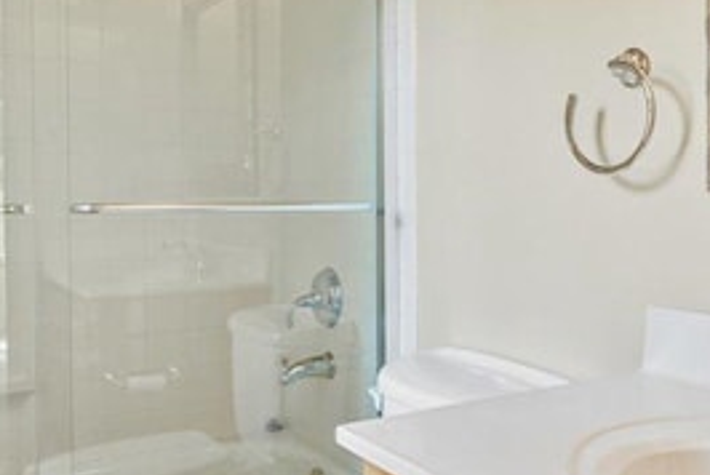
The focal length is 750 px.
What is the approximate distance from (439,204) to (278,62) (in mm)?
673

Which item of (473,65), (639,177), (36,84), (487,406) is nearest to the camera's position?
(487,406)

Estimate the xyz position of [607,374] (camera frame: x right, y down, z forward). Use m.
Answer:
(0.41, 0.22, 1.17)

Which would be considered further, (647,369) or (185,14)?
(185,14)

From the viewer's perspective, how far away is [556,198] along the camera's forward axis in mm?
1277

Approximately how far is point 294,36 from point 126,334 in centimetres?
87

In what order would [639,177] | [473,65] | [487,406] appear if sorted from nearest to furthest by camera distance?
[487,406] < [639,177] < [473,65]

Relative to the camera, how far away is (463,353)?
149 centimetres

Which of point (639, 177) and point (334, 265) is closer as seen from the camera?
point (639, 177)

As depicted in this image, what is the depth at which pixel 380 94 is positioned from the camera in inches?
74.8

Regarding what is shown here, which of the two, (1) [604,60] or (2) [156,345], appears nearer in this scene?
(1) [604,60]

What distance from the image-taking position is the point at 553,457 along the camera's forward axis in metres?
0.73

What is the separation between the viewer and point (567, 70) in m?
1.24

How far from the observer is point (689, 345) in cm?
99

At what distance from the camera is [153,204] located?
76.4 inches

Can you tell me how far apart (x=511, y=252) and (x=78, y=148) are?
1080 mm

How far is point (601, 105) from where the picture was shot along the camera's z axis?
117 cm

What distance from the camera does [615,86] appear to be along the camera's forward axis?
3.73 ft

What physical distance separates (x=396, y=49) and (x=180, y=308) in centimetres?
85

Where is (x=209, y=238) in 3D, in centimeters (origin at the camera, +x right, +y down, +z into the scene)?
(-36, 0, 200)

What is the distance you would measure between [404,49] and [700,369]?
42.3 inches

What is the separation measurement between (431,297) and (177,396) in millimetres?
734

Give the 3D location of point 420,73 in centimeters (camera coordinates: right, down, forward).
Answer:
(16, -38, 170)
